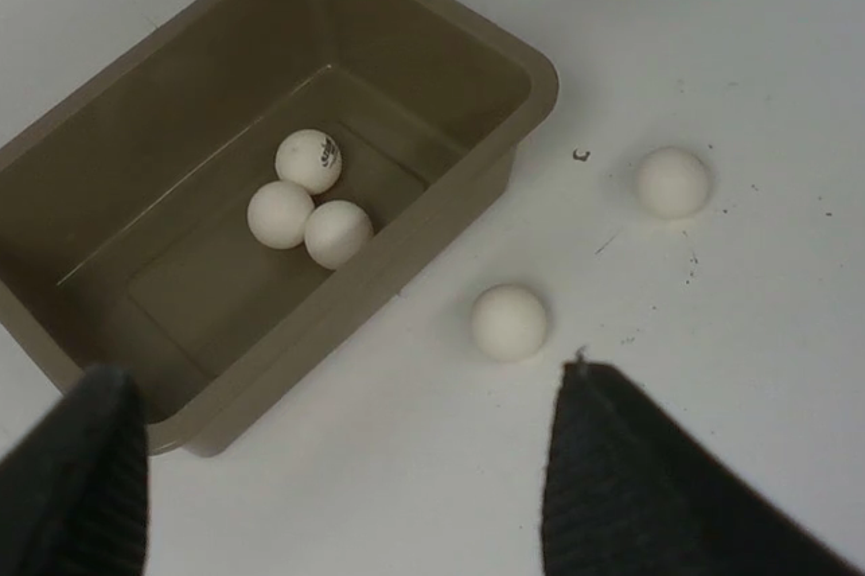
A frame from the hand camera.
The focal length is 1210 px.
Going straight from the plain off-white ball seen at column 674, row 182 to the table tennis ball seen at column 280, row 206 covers 21.8 centimetres.
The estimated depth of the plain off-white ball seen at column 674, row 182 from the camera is 65.4 centimetres.
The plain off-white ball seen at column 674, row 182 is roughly 3.9 centimetres across.
